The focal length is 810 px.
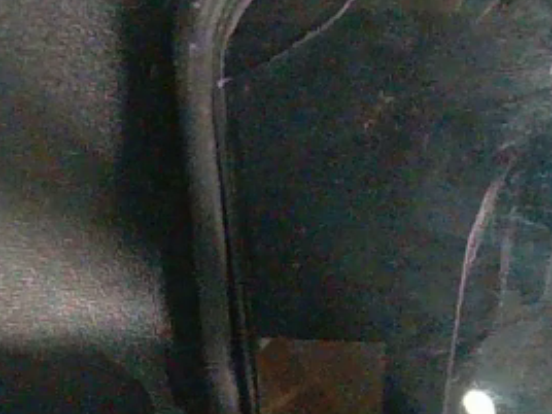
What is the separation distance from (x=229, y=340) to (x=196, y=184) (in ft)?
0.064

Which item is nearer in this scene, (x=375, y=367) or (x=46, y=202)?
(x=46, y=202)

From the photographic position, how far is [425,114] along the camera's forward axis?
93 millimetres

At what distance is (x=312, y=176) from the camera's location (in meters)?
0.092

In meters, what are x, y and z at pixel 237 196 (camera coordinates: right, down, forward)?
(-0.004, -0.001, 0.090)

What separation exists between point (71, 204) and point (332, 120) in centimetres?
3.0

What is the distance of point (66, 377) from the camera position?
8.4cm

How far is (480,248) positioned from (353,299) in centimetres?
1.7

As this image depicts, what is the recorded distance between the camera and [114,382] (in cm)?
8.8

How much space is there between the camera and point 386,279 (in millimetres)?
98

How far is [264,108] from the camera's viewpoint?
8.7 cm

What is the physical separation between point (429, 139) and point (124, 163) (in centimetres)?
3.5

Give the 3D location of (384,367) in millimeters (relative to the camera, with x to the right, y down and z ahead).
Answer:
(14, 20, 101)

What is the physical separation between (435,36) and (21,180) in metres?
0.047

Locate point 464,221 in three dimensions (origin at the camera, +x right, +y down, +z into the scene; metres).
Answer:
(0.023, 0.002, 0.098)

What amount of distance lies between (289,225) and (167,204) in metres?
0.014

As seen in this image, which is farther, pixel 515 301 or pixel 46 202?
pixel 515 301

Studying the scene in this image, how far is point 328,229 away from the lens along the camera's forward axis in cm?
9.4

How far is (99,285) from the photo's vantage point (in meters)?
0.084

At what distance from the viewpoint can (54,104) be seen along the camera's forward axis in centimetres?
7.5
